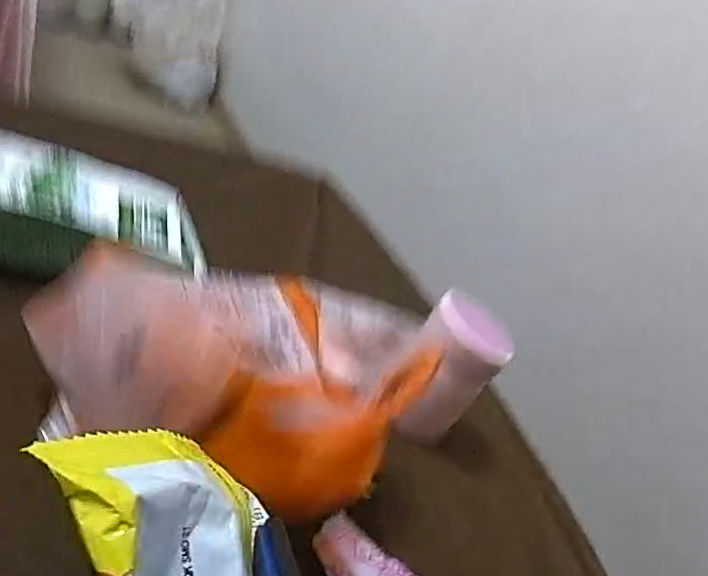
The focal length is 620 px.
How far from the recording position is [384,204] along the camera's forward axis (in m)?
1.168

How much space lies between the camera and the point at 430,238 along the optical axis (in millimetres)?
1058

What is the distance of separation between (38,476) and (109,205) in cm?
13.9

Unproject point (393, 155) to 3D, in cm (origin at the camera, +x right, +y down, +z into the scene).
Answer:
(8.2, -25.2, 116.3)

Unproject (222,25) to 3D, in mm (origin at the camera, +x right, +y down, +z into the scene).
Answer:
(-369, -857, 1835)

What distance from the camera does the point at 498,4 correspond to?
3.195 feet

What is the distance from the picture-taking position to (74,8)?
191.8cm

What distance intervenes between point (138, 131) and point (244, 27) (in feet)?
4.892

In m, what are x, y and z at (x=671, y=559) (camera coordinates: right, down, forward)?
(0.405, 0.292, 0.622)

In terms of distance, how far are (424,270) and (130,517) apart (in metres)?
0.992

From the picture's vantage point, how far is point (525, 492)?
358mm

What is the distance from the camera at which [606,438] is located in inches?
29.03

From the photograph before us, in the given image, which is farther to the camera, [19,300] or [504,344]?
[504,344]

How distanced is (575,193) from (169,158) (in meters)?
0.608

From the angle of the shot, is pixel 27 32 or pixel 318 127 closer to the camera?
pixel 27 32

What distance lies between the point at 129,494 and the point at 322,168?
128.7 centimetres

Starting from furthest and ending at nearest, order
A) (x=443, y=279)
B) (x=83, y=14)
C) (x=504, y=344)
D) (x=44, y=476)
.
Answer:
(x=83, y=14) → (x=443, y=279) → (x=504, y=344) → (x=44, y=476)

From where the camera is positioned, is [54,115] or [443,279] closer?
[54,115]

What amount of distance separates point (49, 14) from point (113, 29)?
247 millimetres

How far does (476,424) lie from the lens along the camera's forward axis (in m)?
0.384

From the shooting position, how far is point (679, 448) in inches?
25.69

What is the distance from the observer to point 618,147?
2.559ft

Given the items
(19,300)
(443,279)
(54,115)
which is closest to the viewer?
(19,300)
